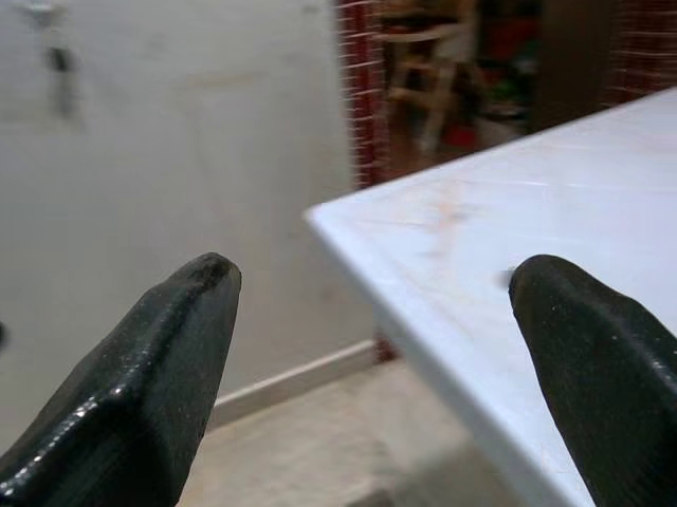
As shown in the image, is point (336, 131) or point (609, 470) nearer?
point (609, 470)

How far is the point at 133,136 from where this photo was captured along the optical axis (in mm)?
787

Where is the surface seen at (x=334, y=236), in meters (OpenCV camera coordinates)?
(-0.005, -0.016, 0.419)

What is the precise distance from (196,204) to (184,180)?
2.04 inches

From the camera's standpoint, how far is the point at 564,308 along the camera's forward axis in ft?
0.266

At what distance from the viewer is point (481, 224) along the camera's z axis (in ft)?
1.323

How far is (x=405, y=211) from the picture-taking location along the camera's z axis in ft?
1.446

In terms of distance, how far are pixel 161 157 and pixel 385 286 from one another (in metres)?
0.628

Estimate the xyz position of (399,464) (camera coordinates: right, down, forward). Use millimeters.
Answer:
(129, 461, 934)

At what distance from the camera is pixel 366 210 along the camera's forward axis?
0.454 meters

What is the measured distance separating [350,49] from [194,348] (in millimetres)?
834

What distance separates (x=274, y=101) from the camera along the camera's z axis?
0.830 m

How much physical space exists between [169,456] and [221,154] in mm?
822

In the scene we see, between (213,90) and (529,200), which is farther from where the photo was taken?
(213,90)

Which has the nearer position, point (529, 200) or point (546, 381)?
point (546, 381)

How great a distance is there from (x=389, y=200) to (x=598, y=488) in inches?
16.01

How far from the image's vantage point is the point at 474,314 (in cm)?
30.7

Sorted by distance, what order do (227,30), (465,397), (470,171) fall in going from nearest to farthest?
(465,397) < (470,171) < (227,30)

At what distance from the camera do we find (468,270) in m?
0.347

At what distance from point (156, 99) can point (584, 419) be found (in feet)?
2.830

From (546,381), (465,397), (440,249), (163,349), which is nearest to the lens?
(163,349)

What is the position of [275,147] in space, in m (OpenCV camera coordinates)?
(-0.129, -0.210, 0.856)

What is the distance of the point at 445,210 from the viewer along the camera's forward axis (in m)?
0.432
